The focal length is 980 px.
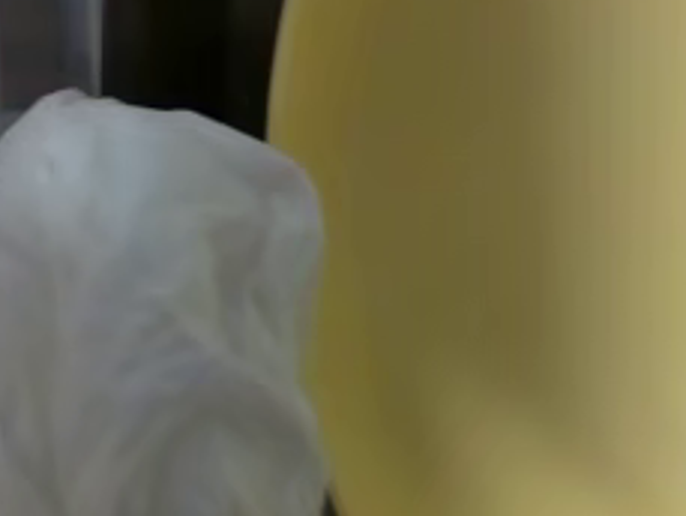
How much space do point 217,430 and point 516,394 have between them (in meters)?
0.05

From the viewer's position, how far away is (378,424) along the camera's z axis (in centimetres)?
11.9

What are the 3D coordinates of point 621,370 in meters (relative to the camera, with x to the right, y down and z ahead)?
(0.035, 0.015, 0.129)

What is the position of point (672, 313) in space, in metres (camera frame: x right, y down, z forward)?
(0.041, 0.007, 0.131)

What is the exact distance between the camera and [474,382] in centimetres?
12.5

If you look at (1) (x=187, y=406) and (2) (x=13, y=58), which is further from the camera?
(2) (x=13, y=58)

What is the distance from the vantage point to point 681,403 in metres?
0.13

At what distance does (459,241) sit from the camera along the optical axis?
0.12m

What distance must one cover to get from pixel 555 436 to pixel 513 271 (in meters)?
0.02

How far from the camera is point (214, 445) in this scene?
0.09 meters

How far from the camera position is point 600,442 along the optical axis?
12.8 cm

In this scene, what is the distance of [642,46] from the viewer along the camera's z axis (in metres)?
0.13

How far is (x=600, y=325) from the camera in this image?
0.13 m

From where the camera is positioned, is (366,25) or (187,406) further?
(366,25)

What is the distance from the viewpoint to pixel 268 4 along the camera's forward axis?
0.438 feet

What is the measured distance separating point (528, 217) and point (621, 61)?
0.02 m

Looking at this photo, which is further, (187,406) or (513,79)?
(513,79)

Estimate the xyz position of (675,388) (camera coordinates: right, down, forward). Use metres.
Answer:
(0.042, 0.017, 0.130)

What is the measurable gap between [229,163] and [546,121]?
1.79 inches

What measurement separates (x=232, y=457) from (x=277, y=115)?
39mm

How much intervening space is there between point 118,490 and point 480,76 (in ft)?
0.23
